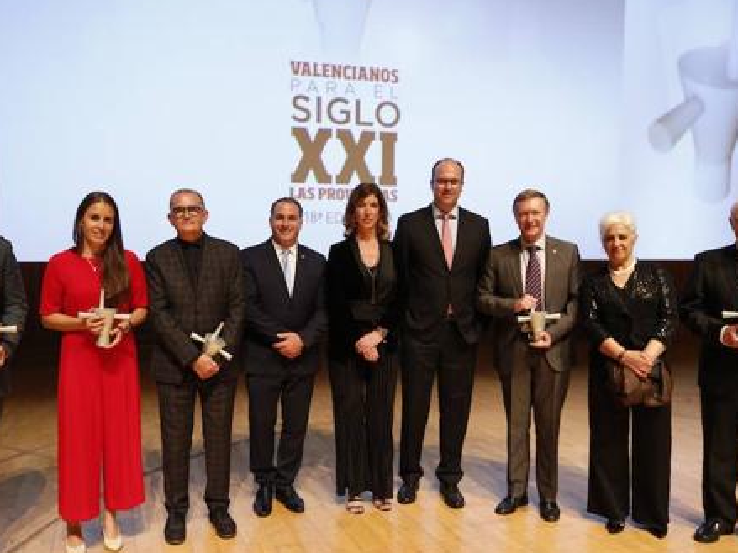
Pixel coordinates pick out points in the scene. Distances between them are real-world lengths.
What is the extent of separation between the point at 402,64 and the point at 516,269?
2470mm

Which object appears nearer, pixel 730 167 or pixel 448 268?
pixel 448 268

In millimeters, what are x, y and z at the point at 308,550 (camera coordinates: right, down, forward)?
(-256, 1151, 2847)

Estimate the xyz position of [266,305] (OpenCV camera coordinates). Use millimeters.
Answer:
(-477, 132, 3128)

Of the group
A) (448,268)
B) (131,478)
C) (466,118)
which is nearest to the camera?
(131,478)

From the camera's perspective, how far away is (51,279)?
2.52 m

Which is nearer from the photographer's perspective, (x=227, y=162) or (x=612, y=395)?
(x=612, y=395)

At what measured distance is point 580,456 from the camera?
430 cm

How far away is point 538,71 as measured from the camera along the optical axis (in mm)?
5471

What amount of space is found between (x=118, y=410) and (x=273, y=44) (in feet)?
9.89

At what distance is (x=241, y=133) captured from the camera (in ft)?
15.4

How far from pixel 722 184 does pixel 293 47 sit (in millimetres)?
3970

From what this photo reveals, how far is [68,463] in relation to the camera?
2594 mm

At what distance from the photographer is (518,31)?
5383 mm

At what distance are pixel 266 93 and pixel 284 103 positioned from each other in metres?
0.15

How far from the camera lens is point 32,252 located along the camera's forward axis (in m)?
4.26

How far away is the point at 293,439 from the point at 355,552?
65 cm

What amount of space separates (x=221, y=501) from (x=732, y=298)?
236 cm

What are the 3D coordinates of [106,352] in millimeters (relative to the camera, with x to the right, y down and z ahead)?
(-1035, 298, 2629)

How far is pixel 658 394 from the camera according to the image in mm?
2875

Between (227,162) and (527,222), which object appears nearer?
(527,222)

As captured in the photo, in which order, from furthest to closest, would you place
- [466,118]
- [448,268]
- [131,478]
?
[466,118]
[448,268]
[131,478]

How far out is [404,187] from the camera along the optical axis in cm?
512
